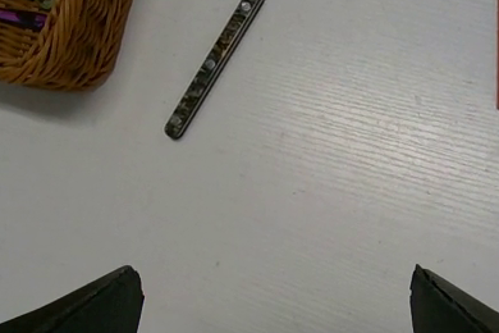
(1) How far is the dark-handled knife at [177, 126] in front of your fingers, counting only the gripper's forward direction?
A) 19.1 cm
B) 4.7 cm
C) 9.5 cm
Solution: A) 19.1 cm
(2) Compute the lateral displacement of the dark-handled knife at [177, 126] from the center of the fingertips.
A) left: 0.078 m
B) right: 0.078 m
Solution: A) left: 0.078 m
